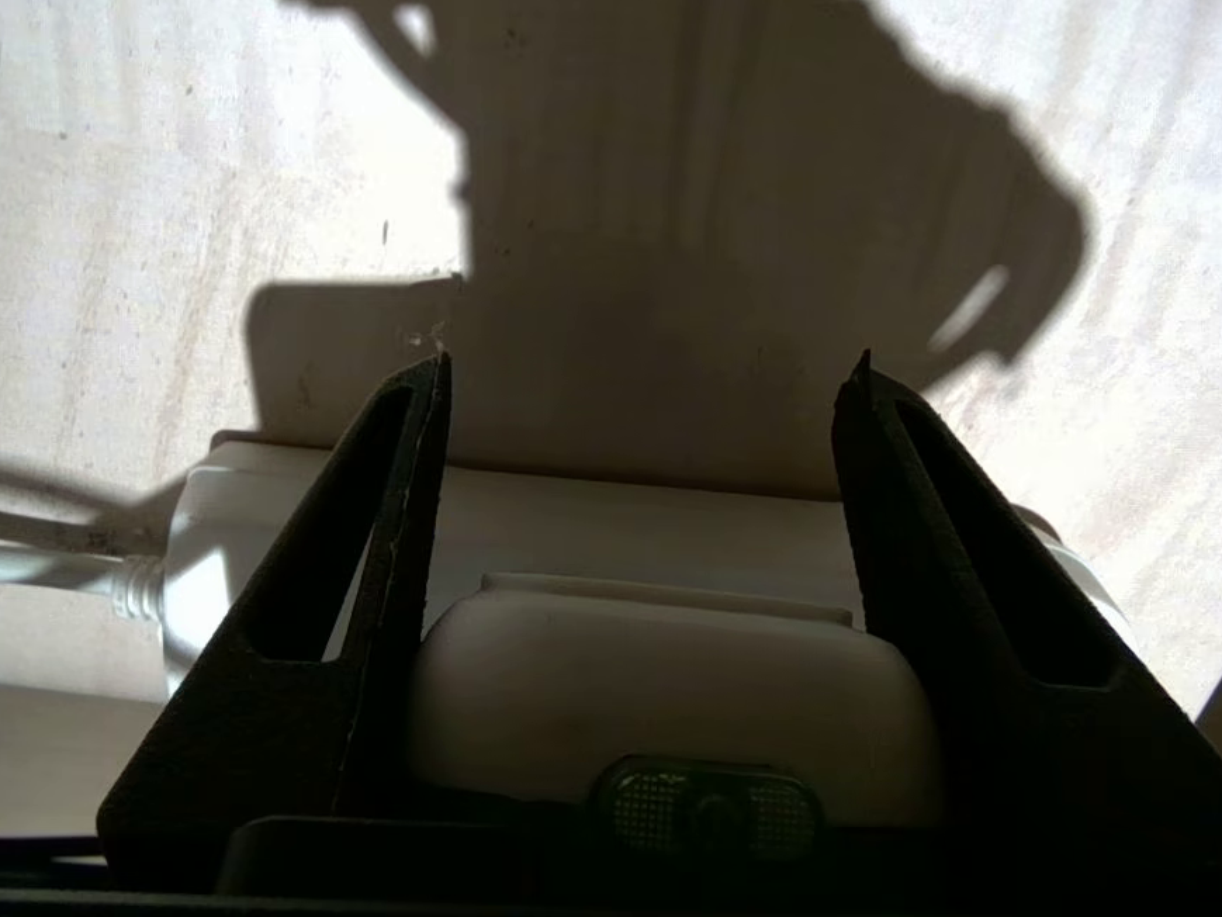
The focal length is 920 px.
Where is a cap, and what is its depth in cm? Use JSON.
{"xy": [653, 705], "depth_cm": 7.5}
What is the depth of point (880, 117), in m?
0.144
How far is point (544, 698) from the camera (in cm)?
7.5
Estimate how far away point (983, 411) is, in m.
0.170
